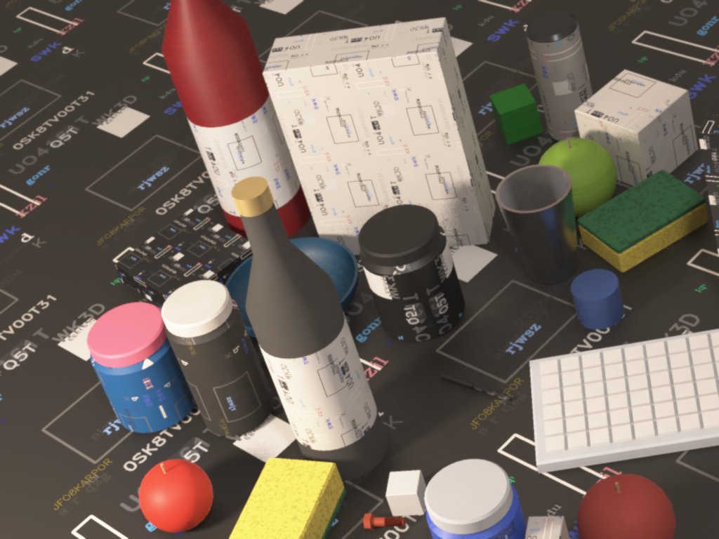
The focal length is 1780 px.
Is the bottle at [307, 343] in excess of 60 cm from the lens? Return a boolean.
True

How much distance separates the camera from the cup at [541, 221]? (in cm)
Approximately 163 cm.

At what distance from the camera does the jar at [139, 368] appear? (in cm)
Approximately 162 cm.

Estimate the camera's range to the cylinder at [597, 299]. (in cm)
Approximately 160 cm.

